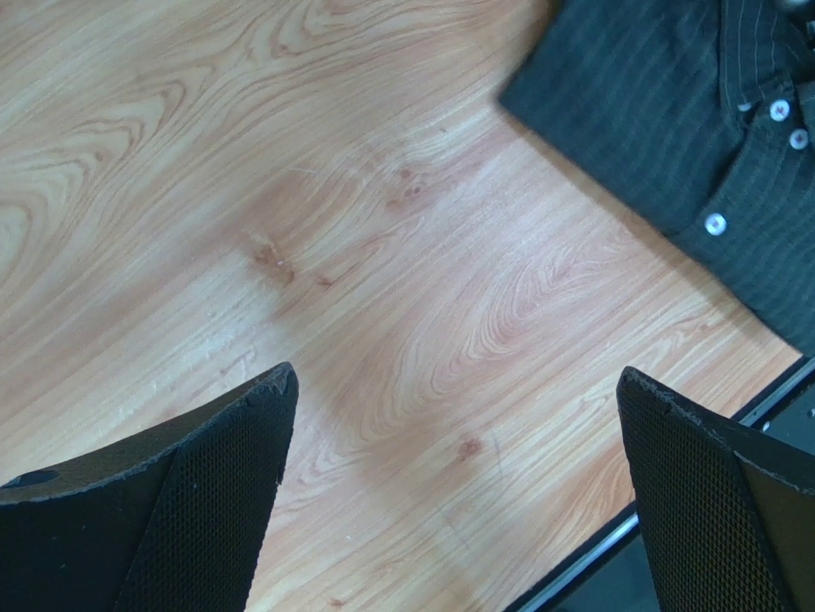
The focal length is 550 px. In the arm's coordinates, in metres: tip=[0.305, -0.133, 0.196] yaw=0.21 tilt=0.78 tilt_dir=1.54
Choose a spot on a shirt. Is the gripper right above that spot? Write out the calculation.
Shirt: at (724, 140)
Spot straight below the gripper: (384, 304)
Gap right in the picture ≈ 0.213 m
Gap up in the picture ≈ 0.104 m
Picture right, in the arm's axes = (cos(yaw), sin(yaw)) = (cos(0.21), sin(0.21)) = (0.978, 0.208)
Picture up, in the arm's axes = (-sin(yaw), cos(yaw)) = (-0.208, 0.978)
Move = gap right · picture right + gap up · picture up = 0.213 · (0.978, 0.208) + 0.104 · (-0.208, 0.978) = (0.187, 0.146) m
Target = tip + move = (0.305, -0.133) + (0.187, 0.146) = (0.492, 0.013) m
Length of the move = √(0.187² + 0.146²) = 0.237 m
Lined up (within 0.02 m)? 0.237 ≥ 0.02, so no
